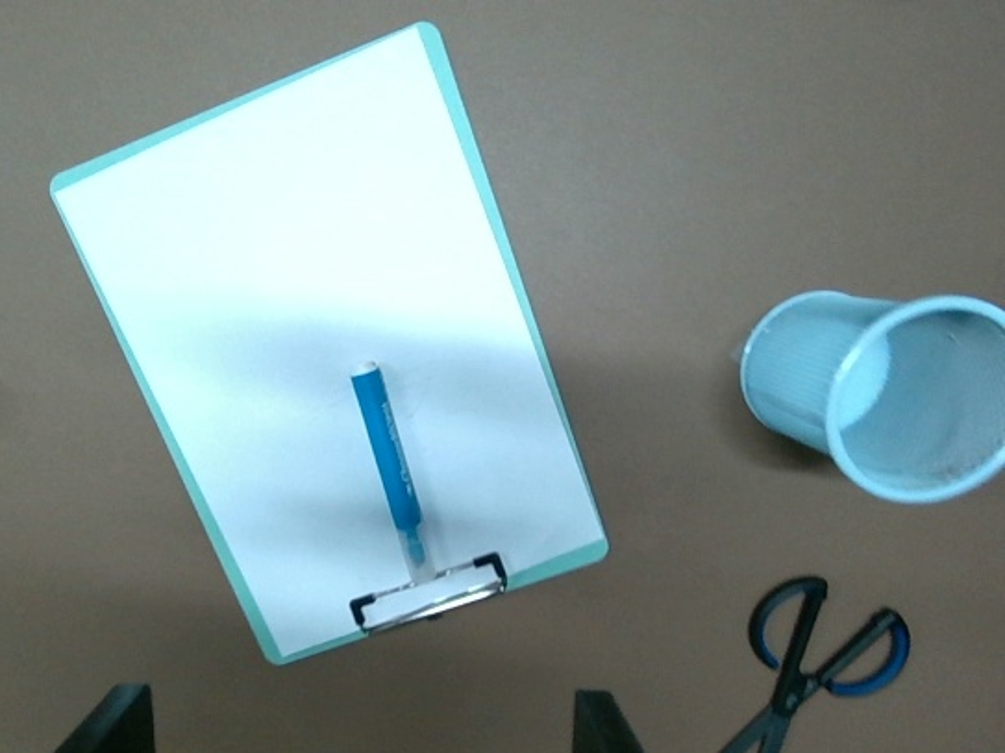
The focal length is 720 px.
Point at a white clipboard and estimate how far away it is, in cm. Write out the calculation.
Location: (247, 241)
Edges: (238, 99), (450, 610)
Span in the image = √((450 − 238)² + (610 − 99)²) = 553 px
Actual span ≈ 30.7 cm
Depth = focal length × actual span ÷ span in the image = 720 × 30.7 ÷ 553 = 40.0 cm
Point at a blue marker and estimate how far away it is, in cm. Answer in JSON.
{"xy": [387, 456], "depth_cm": 40.1}
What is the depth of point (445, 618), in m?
0.441
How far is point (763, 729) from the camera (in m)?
0.451
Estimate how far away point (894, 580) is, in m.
0.428
